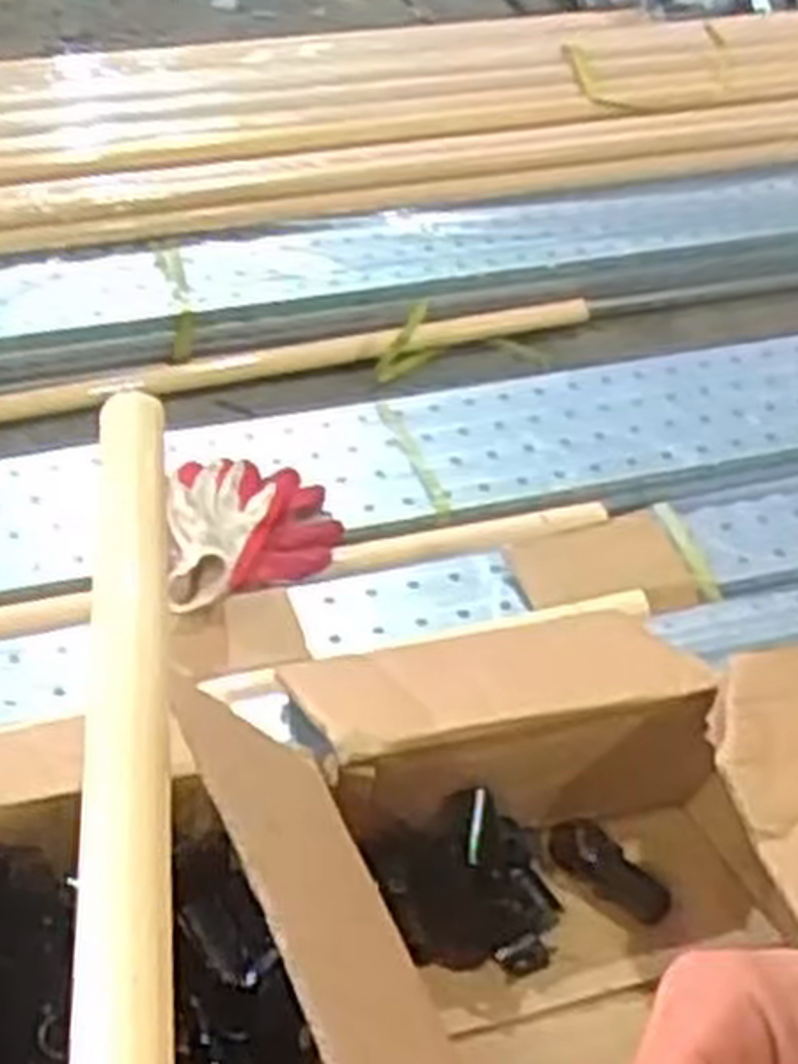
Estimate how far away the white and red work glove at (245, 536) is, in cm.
114.1
